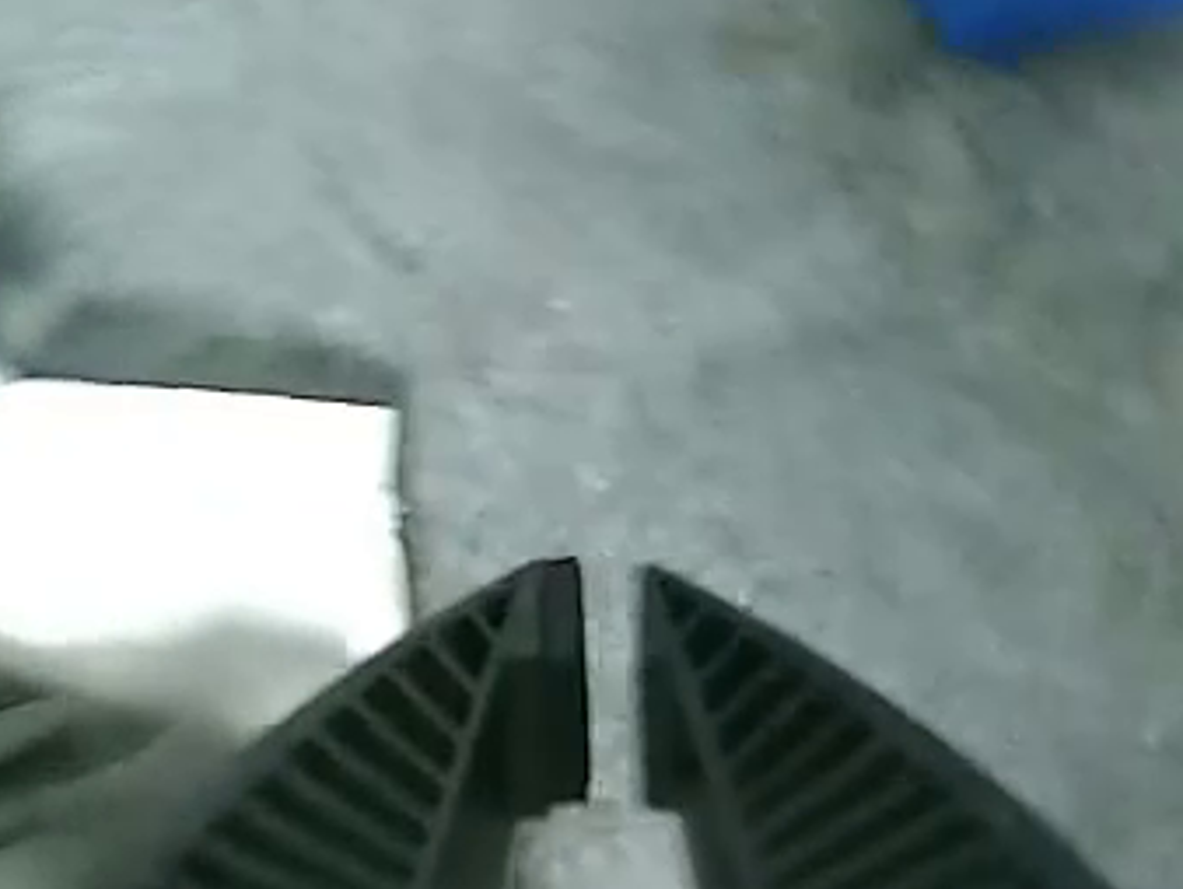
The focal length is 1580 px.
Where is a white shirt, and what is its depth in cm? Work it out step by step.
Pixel: (141, 526)
Endpoints: (122, 698), (148, 391)
Size in pixels = sqrt((148 - 122)**2 + (698 - 391)**2) = 308 px
Physical size ~ 4.7 cm
Distance = focal length * physical size / size in pixels = 1580 * 4.7 / 308 = 24.1 cm
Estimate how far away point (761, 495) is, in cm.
25.1
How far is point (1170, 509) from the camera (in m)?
0.244
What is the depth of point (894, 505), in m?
0.249
